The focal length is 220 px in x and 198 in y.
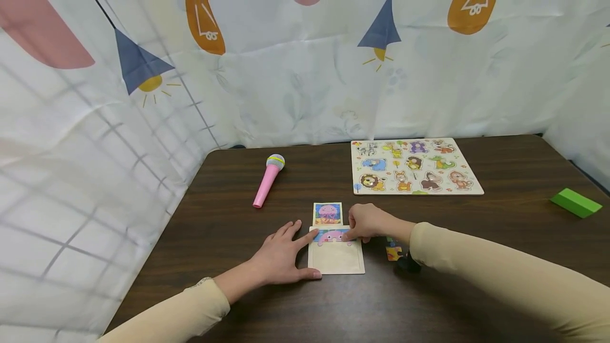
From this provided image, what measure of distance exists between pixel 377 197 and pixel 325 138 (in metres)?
0.268

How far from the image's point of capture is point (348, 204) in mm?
532

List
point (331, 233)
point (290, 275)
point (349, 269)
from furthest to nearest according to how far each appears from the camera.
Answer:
point (331, 233) → point (349, 269) → point (290, 275)

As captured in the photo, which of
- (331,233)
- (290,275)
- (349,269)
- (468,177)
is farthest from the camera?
(468,177)

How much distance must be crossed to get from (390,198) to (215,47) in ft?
1.829

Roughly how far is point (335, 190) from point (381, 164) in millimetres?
158

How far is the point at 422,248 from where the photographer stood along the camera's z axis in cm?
32.0

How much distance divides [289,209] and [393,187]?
0.266 m

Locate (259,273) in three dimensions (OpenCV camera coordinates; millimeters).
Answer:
(-84, 175, 342)

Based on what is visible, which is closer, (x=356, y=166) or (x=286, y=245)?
(x=286, y=245)

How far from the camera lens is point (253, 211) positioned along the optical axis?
546 millimetres

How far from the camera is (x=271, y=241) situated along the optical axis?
0.432m

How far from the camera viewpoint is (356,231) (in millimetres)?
428

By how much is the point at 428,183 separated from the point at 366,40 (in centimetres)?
39.9

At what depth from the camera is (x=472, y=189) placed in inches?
20.50

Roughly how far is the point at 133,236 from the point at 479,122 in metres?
0.917

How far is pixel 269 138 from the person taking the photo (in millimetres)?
700

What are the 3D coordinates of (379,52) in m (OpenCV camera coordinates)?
(0.146, -0.294, 0.488)

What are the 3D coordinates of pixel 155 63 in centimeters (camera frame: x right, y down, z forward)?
(-36.1, -27.3, 50.2)

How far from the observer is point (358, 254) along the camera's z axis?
1.458 feet

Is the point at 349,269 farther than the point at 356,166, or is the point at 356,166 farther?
the point at 356,166

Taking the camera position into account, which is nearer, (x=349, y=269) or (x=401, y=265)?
(x=401, y=265)

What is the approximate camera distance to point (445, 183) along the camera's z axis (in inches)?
21.37
